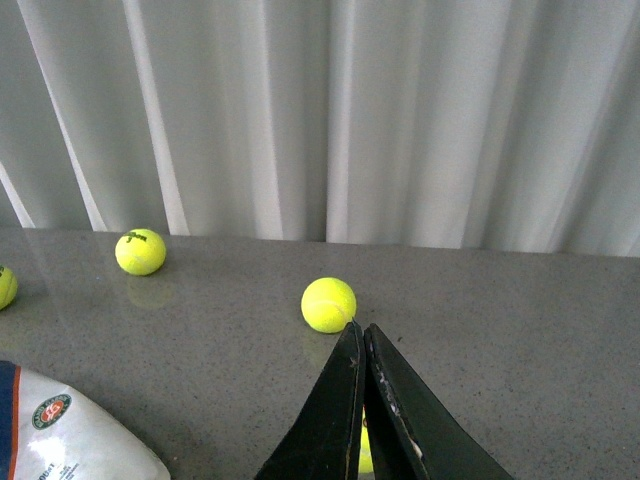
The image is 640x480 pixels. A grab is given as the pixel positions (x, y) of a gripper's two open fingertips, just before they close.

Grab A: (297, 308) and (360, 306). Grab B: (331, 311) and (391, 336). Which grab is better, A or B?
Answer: A

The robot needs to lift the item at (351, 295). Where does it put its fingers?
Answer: [[293, 309], [364, 305]]

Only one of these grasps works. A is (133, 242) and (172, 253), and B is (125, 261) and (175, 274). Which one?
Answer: A

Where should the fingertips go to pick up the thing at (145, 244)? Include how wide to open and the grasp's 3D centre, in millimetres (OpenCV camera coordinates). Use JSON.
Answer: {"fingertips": [[113, 262], [167, 243]], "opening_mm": 82, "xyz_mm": [-268, 12, 592]}

